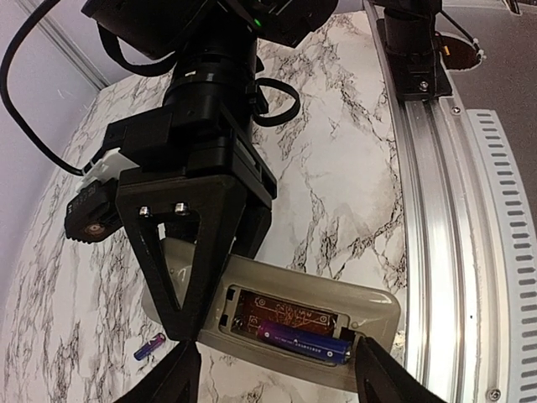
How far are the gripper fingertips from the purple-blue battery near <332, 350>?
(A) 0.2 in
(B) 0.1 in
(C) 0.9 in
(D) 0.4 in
C
